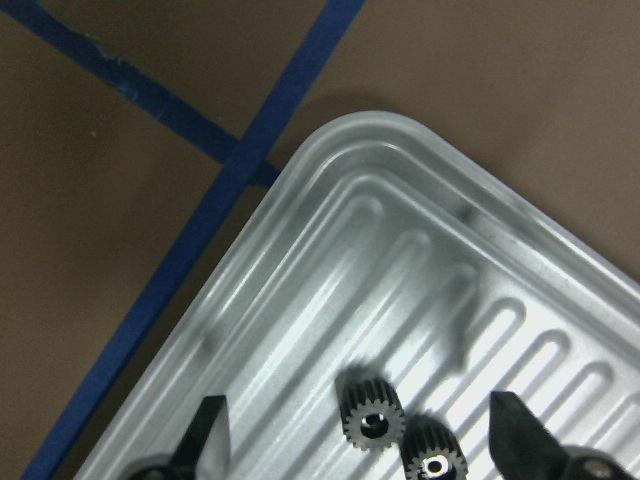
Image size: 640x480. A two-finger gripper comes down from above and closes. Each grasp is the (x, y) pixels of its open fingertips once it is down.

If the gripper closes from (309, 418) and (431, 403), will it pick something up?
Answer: Yes

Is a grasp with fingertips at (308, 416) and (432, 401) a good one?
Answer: Yes

